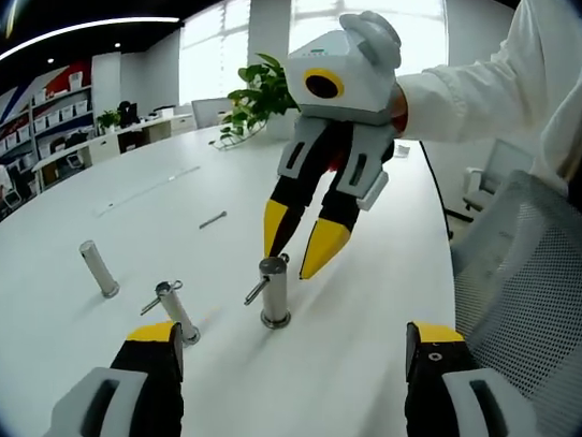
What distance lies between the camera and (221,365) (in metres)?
0.143

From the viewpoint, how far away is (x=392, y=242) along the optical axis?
292 millimetres

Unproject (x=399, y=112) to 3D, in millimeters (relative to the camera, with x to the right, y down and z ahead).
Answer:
(97, -95, 169)

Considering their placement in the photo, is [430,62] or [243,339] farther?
[430,62]

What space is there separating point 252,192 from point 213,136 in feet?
2.255

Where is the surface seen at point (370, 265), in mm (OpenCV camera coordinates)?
(94, 55, 250)

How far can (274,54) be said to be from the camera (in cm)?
223.8

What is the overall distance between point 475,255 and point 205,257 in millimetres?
358

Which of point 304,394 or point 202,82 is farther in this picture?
point 202,82

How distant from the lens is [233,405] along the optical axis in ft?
0.376

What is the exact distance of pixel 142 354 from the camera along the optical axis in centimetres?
6.4

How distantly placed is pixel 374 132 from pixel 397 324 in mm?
169

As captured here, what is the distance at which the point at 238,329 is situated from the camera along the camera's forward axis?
0.174 m

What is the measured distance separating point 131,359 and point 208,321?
0.125 m

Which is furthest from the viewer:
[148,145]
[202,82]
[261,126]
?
[202,82]

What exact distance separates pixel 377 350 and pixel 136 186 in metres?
0.562

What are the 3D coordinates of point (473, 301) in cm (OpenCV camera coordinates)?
(22.7, 10.0, 20.0)

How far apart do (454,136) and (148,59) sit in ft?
19.151

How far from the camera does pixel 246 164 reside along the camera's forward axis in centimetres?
56.2

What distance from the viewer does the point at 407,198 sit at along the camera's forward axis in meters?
0.427

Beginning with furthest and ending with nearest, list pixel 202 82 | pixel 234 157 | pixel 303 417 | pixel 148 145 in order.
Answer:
pixel 202 82, pixel 148 145, pixel 234 157, pixel 303 417

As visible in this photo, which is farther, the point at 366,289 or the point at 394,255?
the point at 394,255

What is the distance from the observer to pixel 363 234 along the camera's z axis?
305 millimetres
